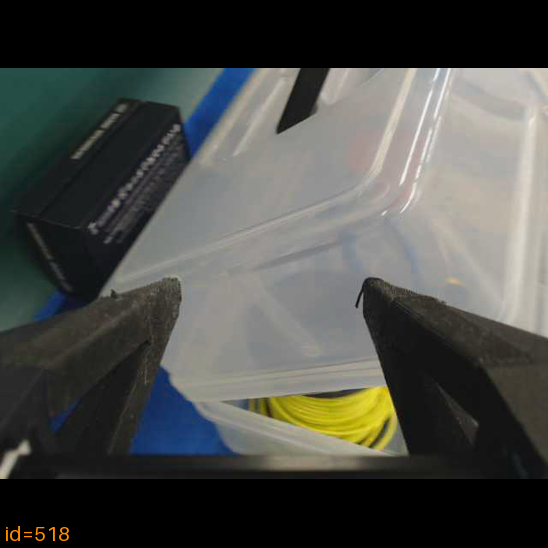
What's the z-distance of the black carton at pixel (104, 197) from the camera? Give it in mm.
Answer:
335 mm from the camera.
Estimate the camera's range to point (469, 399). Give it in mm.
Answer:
It's about 94 mm away.
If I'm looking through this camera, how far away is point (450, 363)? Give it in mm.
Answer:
The depth is 102 mm.
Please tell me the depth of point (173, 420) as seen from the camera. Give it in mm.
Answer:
Point (173, 420) sits about 348 mm away.
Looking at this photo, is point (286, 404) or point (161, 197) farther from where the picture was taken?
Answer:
The farther one is point (161, 197).
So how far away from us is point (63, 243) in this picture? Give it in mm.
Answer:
It's 339 mm away.
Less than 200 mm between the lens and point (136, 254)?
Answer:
No
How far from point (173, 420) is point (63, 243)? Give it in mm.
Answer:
131 mm
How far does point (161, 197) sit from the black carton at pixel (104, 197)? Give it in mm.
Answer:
Around 71 mm, point to point.
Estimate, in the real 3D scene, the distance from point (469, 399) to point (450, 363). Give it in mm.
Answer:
Around 9 mm, point to point.
